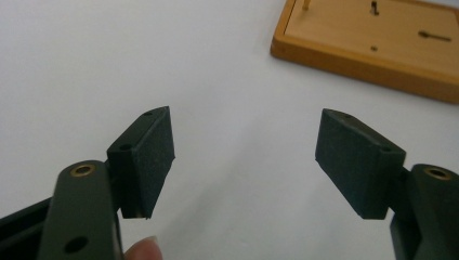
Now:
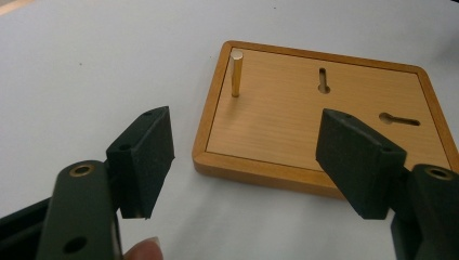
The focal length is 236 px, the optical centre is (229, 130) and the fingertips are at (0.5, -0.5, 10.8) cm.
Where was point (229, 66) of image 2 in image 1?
out of view
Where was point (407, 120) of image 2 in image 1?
[441, 37]
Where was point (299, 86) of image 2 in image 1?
[354, 9]
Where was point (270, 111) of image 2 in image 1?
[331, 20]
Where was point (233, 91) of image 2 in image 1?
[304, 4]
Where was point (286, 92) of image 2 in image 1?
[344, 11]
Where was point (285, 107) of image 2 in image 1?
[343, 19]
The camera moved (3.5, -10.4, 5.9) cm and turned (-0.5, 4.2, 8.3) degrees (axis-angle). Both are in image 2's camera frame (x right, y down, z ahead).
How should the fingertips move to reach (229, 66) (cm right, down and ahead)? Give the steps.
In image 1: out of view, so can't triangulate
Depth ≈ 19.1 cm
Right of the camera = (x - centre x) · depth / focal length = (229 - 229) · 19.1 / 236 = 0.0 cm
Down from the camera = (y - centre y) · depth / focal length = (66 - 130) · 19.1 / 236 = -5.2 cm
From the fingertips = (right, down, depth) - fingertips = (0.0, -5.2, 19.1) - (0.5, -0.5, 10.8) = (-0.5, -4.7, 8.3) cm
Between the fingers? no
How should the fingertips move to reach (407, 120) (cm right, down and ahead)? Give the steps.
In image 1: (441, 37)
Lens distortion: small
Without the rotation = (441, 37) rotated by (0.5, -4.2, -8.3) degrees = (398, 13)
Shift in y = 13 - 120 = -107 px
Pixels from centre = 13 - 130 = -117 px
Depth = (focal length · move down - pixels from centre · move ahead) / shift = (236 · (-10.4) - (-117) · 5.9) / (-107) = (-2454.4 - (-690.3)) / (-107) = -1764.1 / (-107) = 16.5 cm
Right of the camera = (x - centre x) · depth / focal length = (407 - 229) · 16.5 / 236 = 12.4 cm
Down from the camera = (y - centre y) · depth / focal length = (120 - 130) · 16.5 / 236 = -0.7 cm
From the fingertips = (right, down, depth) - fingertips = (12.4, -0.7, 16.5) - (0.5, -0.5, 10.8) = (11.9, -0.2, 5.7) cm
Between the fingers? no
